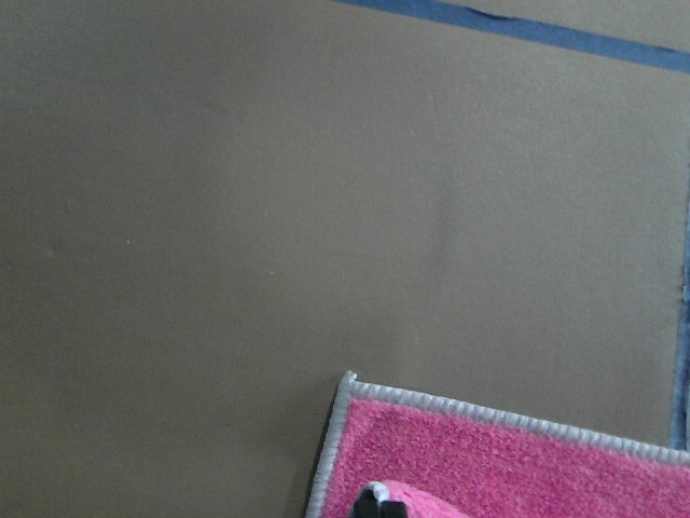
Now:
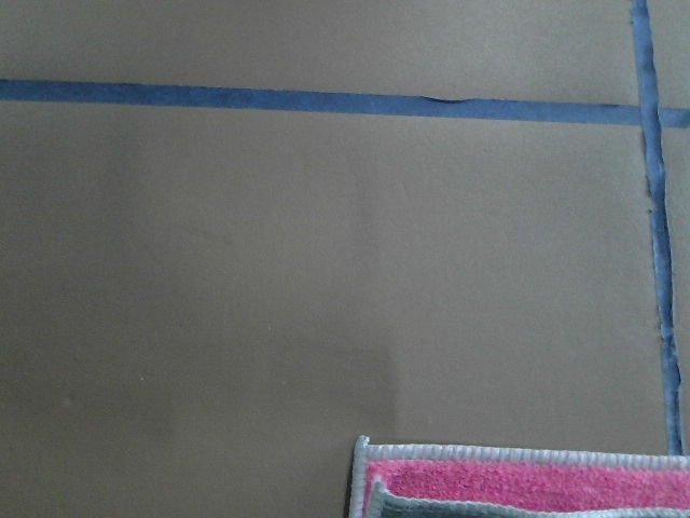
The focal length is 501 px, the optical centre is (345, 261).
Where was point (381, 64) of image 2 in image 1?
out of view
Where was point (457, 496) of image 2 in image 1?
[441, 453]
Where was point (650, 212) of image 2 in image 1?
out of view
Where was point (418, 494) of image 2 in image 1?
[400, 443]
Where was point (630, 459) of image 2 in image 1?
[636, 446]
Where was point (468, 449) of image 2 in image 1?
[460, 404]
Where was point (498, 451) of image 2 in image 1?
[493, 413]
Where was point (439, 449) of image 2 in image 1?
[429, 399]
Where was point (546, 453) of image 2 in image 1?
[544, 424]
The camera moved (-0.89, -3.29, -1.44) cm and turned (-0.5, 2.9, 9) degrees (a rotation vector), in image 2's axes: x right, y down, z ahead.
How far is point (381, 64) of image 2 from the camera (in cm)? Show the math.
Same point in image 1: out of view, so can't triangulate
Estimated depth ≈ 24.4 cm
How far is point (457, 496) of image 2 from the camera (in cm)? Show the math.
Same point in image 1: (441, 453)
Lens distortion: small
With the camera's turn undone = (441, 453) rotated by (0.5, -2.9, -9) degrees = (443, 431)
Disparity in y = 431 − 496 = -65 px
Pixels from centre = 431 − 261 = 170 px
Depth = (focal length × move down − pixels from centre × move ahead) ÷ disparity = (501 × (-3.29) − 170 × (-1.44)) ÷ (-65) = (-1648.29 − (-244.8)) ÷ (-65) = -1403.49 ÷ (-65) = 21.6 cm
